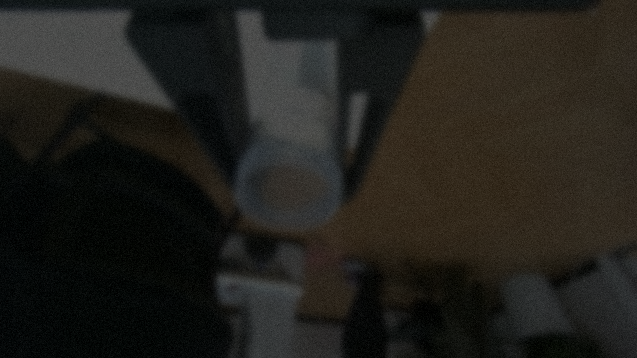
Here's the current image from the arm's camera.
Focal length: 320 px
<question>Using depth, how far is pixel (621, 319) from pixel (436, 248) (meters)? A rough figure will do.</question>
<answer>1.2m</answer>
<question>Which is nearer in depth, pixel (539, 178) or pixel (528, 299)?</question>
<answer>Pixel (539, 178)</answer>
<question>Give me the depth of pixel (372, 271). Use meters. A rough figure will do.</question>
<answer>2.1m</answer>
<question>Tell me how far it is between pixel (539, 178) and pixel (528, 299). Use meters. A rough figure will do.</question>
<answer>1.2m</answer>
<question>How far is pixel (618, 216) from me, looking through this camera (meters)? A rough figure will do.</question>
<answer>1.8m</answer>
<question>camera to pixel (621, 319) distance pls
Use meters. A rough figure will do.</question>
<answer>2.0m</answer>
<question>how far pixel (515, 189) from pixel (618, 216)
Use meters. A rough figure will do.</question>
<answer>0.7m</answer>
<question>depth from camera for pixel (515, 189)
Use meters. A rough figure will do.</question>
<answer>1.6m</answer>
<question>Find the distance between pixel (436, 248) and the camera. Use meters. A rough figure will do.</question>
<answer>2.0m</answer>
